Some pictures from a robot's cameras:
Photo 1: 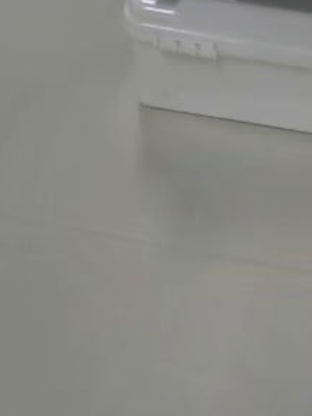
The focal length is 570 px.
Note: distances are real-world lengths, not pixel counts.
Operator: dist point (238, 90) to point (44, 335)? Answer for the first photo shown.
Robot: 244mm
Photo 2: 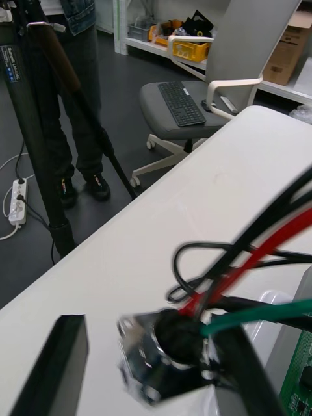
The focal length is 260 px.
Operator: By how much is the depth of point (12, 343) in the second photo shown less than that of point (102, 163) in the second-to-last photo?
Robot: 186mm
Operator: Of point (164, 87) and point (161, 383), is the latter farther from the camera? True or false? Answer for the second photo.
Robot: false
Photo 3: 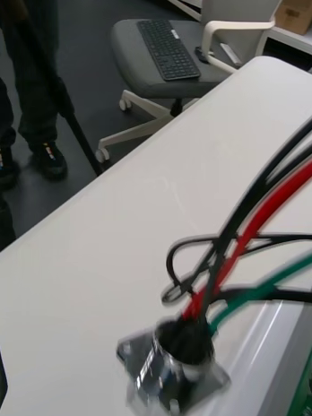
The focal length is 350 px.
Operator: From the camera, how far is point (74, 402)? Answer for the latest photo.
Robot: 309mm
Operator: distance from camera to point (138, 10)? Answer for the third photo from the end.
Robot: 436mm
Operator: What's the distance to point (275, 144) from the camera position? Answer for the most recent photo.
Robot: 566mm
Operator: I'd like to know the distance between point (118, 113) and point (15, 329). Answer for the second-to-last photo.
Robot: 1981mm
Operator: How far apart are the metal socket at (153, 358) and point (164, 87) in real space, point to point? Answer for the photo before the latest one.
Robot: 1376mm
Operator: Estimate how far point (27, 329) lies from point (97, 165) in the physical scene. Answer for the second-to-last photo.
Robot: 1129mm
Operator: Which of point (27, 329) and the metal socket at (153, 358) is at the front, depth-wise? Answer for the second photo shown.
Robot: the metal socket at (153, 358)
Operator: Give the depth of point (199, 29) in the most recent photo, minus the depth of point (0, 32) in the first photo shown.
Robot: 738mm
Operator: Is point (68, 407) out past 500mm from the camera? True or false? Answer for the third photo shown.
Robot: false
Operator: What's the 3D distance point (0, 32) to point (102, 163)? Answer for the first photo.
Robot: 202mm
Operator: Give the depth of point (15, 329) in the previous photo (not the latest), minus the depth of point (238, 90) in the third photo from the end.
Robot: -147mm
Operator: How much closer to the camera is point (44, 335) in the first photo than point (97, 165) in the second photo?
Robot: 963mm
